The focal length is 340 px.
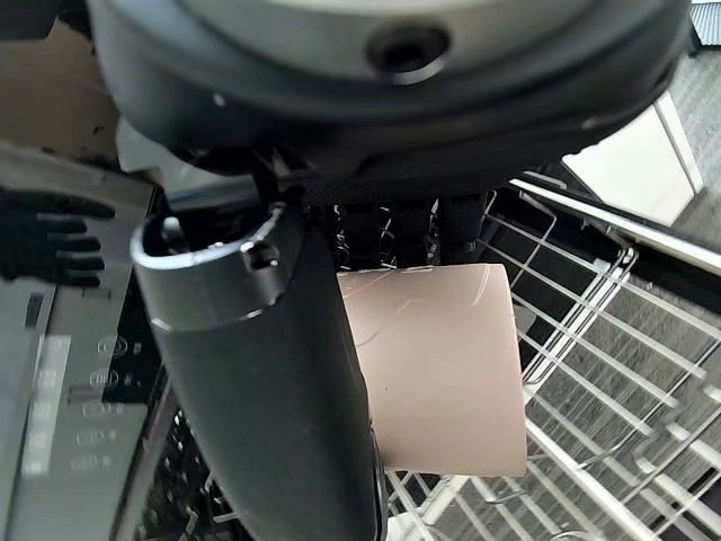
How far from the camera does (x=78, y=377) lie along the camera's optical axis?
0.196 meters

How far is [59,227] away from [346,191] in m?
0.153

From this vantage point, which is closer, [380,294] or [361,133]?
[361,133]

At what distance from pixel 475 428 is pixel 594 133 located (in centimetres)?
9.1

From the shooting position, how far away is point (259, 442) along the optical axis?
0.227 ft

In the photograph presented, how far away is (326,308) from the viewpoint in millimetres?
72

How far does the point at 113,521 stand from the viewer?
263 mm

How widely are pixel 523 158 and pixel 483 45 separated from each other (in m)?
0.023

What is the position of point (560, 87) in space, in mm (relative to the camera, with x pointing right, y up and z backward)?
(28, 27, -48)

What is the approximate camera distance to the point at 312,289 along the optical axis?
2.66 inches

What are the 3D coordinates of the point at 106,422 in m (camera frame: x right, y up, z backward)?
(-0.162, -0.090, -0.218)

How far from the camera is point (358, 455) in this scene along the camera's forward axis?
0.085m

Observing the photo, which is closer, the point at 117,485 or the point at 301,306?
the point at 301,306

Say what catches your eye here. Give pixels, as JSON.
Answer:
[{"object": "cup", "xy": [445, 366]}]

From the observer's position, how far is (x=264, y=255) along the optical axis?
0.192ft

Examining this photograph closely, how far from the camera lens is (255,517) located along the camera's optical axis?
0.078 metres

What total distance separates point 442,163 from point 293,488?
7.5 cm

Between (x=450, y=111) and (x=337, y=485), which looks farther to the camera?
(x=337, y=485)
